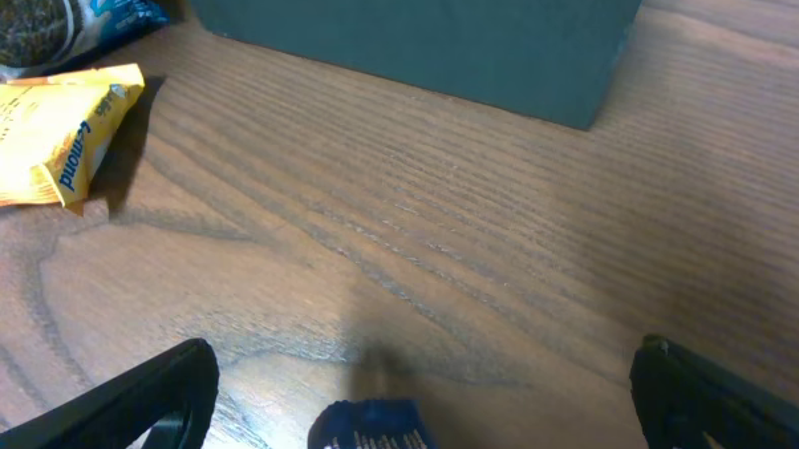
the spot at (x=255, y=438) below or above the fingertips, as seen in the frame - Below
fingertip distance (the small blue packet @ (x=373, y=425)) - 0.04 metres
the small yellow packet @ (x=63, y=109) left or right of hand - Left
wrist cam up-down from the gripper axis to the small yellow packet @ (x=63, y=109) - Up 0.04 metres
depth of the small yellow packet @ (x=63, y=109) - 0.18 metres
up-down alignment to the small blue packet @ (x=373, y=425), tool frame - Down 0.03 metres
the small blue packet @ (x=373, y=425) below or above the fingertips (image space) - Below
